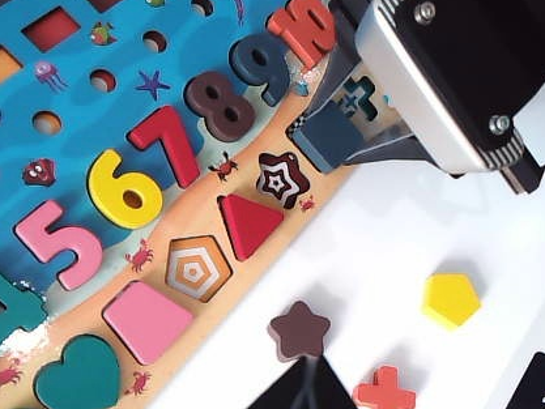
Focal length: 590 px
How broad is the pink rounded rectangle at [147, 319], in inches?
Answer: That'd be about 1.4 inches.
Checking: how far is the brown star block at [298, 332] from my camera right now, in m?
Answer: Roughly 0.334 metres from the viewpoint.
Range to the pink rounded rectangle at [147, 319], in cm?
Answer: 30.1 centimetres.
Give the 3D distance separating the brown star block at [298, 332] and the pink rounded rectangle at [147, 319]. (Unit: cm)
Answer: About 8.2 centimetres apart.
